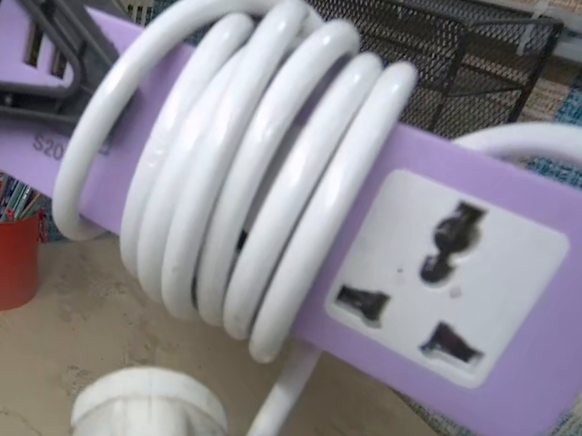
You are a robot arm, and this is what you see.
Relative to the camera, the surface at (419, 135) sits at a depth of 0.115 m.
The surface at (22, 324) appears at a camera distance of 0.495 m.
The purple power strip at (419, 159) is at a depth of 0.114 m.
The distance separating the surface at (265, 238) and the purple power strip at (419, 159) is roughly 0.036 m.
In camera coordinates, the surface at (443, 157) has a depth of 0.114 m.
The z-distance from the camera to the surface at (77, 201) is 0.117 m.
